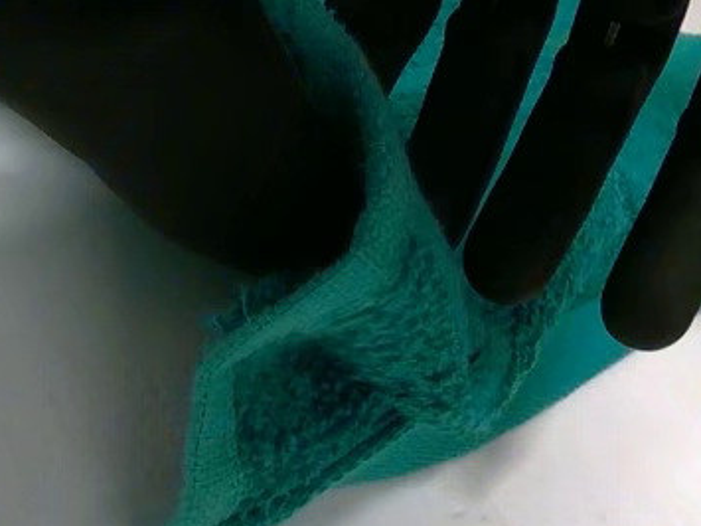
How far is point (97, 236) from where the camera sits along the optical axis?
136 millimetres

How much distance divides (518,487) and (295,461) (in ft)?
0.184

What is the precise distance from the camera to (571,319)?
0.636 feet

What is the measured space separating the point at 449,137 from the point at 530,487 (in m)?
0.074

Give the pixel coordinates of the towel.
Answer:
(360, 392)

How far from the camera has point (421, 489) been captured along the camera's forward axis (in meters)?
0.141

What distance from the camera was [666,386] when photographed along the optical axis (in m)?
0.209

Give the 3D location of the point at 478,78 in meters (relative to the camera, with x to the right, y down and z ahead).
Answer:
(0.023, -0.032, 0.139)

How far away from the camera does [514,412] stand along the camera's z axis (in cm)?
16.6

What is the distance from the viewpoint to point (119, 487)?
11.4cm

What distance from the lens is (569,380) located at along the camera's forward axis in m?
0.183

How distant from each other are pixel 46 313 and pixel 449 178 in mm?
71

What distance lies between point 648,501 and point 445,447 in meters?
0.063

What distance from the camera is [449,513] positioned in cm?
14.1

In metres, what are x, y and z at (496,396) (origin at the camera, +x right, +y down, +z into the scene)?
(0.030, 0.027, 0.157)
